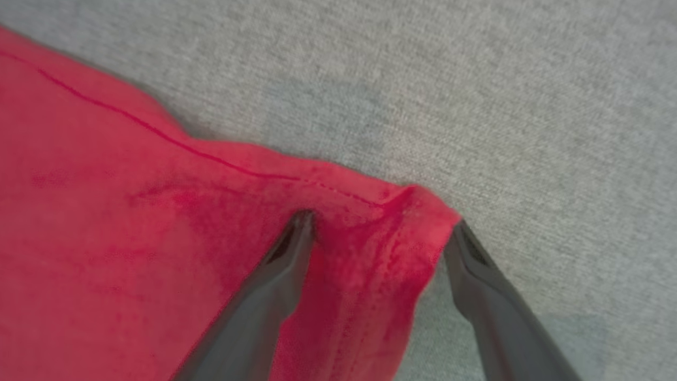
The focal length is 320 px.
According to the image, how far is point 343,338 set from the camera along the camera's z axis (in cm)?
9.5

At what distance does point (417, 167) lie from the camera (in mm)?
88

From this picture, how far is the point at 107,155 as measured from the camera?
0.294 feet

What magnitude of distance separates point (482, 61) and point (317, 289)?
0.259 feet

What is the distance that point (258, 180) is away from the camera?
89mm

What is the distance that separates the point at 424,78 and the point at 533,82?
0.030 metres

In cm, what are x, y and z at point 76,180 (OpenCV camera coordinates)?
(-7.1, -0.3, 9.1)

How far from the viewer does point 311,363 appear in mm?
98

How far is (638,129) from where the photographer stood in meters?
0.084

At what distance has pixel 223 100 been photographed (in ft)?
0.289

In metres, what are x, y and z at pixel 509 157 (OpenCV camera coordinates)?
(0.048, -0.009, 0.087)

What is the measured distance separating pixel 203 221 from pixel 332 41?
2.38 inches

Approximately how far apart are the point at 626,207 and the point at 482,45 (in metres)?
0.065

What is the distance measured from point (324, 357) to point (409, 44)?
9.3cm

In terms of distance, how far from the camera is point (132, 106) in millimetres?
87

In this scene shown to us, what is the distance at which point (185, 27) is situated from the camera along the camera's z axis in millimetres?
86

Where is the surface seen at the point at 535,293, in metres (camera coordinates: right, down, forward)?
(0.060, 0.031, 0.092)
